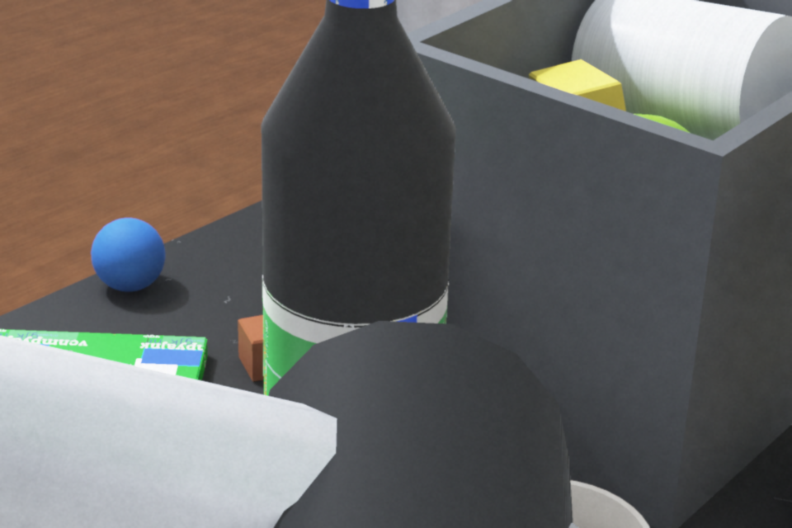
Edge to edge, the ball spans 2 in.
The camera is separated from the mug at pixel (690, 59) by 38 in.
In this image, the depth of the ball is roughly 42 in.
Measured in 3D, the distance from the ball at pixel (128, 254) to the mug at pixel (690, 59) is 14 in.
